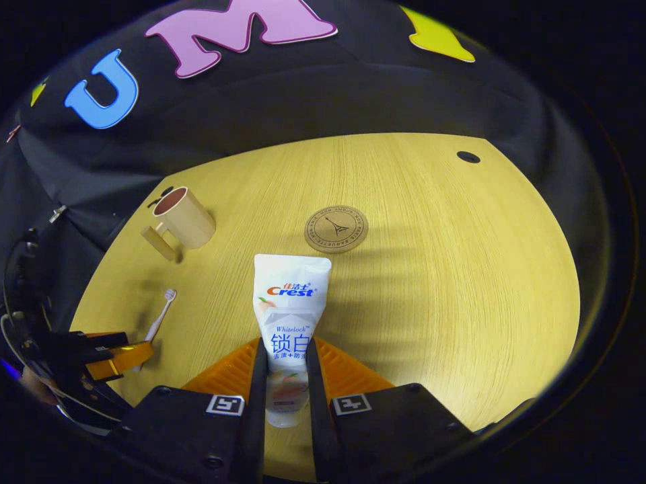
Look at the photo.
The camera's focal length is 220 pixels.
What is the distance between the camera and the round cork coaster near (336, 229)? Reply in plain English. The round cork coaster near (336, 229) has a depth from the camera of 32.7 centimetres.
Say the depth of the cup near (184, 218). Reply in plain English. From the look of it, the cup near (184, 218) is 30.9 centimetres from the camera.
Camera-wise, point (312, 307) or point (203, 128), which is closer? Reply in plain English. Out of point (312, 307) and point (203, 128), closest to the camera is point (312, 307).
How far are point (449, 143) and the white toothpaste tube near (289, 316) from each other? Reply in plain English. Straight-line distance, point (449, 143) to the white toothpaste tube near (289, 316): 58.6 centimetres.
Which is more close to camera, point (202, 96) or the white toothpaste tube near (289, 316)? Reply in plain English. Of point (202, 96) and the white toothpaste tube near (289, 316), the lower depth value goes to the white toothpaste tube near (289, 316).
